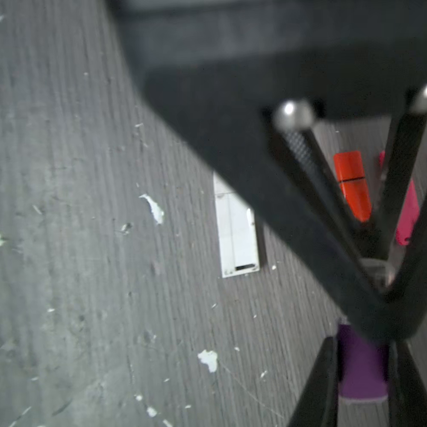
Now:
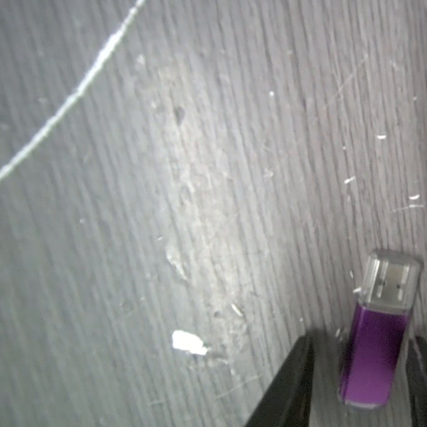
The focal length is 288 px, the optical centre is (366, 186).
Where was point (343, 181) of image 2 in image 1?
[134, 126]
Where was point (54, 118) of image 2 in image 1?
out of view
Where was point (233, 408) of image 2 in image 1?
[19, 292]
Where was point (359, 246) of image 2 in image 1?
[144, 167]
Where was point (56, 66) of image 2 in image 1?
out of view
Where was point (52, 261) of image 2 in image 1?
out of view
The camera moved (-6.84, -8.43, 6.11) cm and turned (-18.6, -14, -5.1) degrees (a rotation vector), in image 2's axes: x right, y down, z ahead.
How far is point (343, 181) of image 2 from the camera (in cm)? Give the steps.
Same point in image 1: (134, 126)
Lens distortion: small
Corrected for the turn = (134, 126) rotated by (18.6, 14, 5.1) degrees = (221, 18)
Parallax in y = 18 - 181 = -163 px
Pixels from centre = 18 - 186 = -168 px
Depth = (focal length * move down - pixels from centre * move ahead) / parallax = (288 * (-8.43) - (-168) * 6.11) / (-163) = (-2427.84 - (-1026.48)) / (-163) = -1401.36 / (-163) = 8.6 cm
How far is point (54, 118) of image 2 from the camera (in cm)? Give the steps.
Same point in image 1: out of view, so can't triangulate
Depth ≈ 7.9 cm
